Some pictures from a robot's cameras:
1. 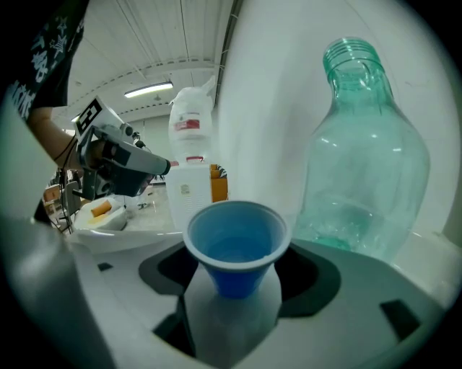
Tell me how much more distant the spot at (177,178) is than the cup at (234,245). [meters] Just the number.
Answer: 0.501
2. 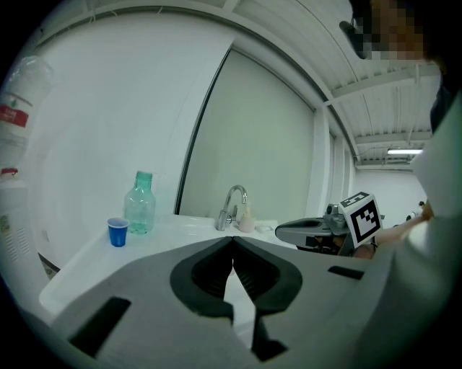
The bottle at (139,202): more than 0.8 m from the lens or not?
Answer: no
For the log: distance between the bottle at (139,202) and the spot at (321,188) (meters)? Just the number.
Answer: 1.782
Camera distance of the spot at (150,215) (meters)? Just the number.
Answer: 0.370
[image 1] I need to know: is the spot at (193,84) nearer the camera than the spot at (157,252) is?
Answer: no
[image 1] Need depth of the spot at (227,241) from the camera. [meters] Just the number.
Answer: 0.112
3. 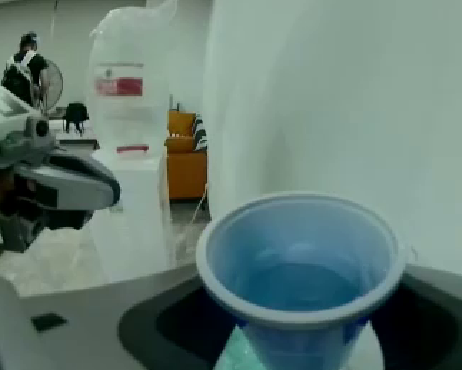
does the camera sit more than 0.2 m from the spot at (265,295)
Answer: no
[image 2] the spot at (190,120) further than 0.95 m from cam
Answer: no
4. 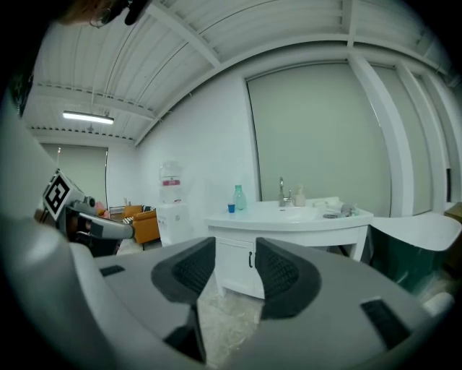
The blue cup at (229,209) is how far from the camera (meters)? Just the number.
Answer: 0.944
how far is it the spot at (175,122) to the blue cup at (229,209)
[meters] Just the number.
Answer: 2.076
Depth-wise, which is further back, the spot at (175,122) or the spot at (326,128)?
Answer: spot at (175,122)
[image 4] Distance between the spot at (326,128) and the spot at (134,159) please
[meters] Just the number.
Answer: 5.129
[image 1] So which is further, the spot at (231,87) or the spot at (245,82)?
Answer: spot at (231,87)
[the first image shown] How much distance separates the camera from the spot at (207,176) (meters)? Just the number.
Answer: 0.640
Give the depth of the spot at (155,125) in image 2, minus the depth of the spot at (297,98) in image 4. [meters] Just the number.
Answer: -0.531
